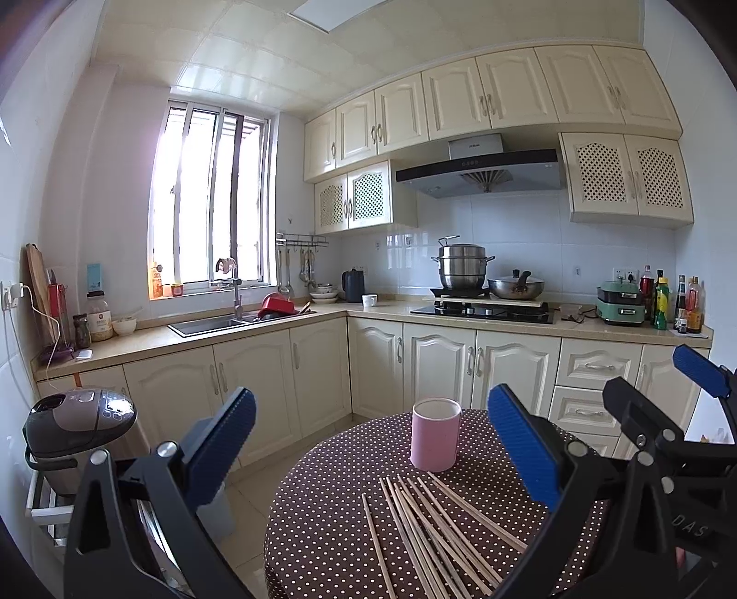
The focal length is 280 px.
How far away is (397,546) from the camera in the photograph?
11.64 inches

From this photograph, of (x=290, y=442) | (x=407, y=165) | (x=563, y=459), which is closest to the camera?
(x=563, y=459)

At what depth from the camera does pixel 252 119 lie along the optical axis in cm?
185.5

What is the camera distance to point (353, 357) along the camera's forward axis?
1897 millimetres

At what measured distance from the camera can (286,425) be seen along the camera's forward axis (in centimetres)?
155.6

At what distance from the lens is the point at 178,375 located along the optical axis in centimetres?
104.2

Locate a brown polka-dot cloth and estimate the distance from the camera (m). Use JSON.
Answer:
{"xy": [322, 530], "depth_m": 0.327}

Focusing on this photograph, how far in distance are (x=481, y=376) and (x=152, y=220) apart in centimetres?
212.0

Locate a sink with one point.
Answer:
[207, 325]

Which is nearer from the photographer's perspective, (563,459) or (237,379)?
(563,459)

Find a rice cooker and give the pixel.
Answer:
[73, 424]

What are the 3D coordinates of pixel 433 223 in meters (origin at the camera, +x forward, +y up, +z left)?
(1.971, 0.625, -0.456)

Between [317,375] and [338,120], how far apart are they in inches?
75.18

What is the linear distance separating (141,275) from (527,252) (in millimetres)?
2384

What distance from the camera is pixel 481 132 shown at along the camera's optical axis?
1289mm

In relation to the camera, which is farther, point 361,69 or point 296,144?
point 296,144

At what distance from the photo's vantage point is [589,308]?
4.378 feet

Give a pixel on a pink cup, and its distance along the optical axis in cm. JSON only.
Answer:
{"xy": [436, 433], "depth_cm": 44.9}

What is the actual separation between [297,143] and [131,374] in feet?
7.02

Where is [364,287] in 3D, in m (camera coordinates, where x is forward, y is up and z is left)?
(2.407, 0.188, 0.051)

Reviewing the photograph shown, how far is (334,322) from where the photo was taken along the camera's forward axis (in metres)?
1.82
